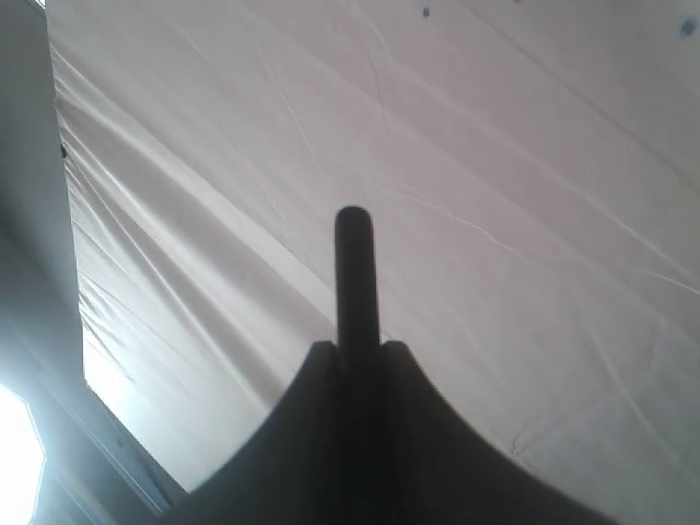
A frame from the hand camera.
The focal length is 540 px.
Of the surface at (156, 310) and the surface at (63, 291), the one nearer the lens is the surface at (156, 310).
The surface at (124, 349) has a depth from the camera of 1.5 m.
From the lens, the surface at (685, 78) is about 0.3 m away.
